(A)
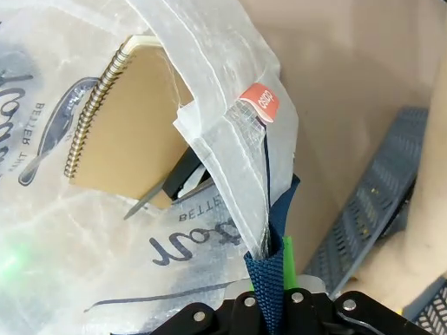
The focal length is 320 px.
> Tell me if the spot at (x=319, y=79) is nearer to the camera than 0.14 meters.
No
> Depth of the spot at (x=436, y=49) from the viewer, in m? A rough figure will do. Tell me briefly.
0.30 meters from the camera.
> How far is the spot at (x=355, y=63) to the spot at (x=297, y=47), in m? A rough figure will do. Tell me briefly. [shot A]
My estimate is 0.07 meters.
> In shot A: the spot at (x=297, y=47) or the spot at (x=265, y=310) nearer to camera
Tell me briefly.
The spot at (x=265, y=310) is closer.
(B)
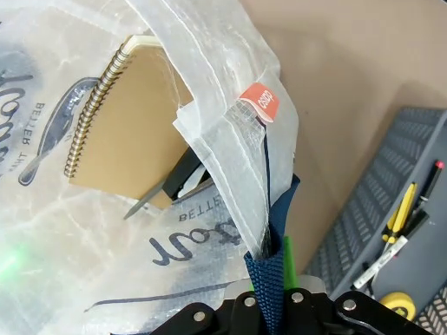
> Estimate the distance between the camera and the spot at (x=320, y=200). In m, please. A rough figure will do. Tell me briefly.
Around 0.37 meters.
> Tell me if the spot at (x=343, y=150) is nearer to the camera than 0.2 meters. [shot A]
No
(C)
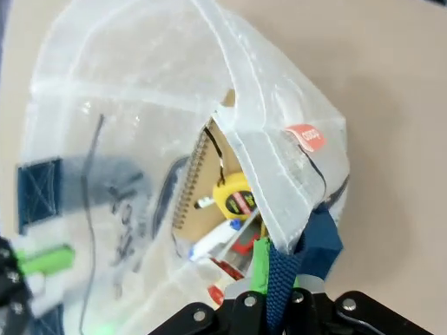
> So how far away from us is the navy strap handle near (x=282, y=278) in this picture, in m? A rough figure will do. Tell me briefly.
Somewhere near 0.10 meters.
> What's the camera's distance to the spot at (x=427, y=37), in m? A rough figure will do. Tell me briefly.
Looks like 0.31 meters.
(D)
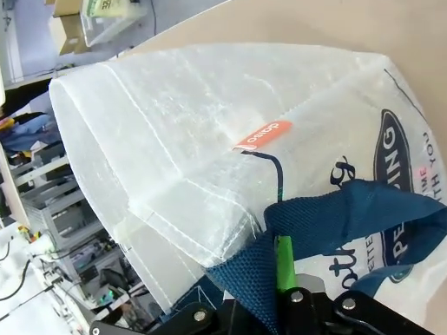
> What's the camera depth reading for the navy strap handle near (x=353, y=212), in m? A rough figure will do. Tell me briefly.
Roughly 0.15 meters from the viewpoint.
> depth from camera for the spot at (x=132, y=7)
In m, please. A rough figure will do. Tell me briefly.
1.54 meters or so.
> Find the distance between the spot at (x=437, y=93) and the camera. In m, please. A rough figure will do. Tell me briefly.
Close to 0.27 meters.
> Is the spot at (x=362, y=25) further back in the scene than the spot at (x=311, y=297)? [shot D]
Yes
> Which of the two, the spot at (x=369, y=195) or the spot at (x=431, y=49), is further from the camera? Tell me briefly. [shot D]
That would be the spot at (x=431, y=49).
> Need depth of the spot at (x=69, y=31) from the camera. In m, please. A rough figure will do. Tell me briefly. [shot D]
1.85 meters, roughly.
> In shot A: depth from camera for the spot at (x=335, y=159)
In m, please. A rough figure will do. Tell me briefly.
Somewhere near 0.35 meters.
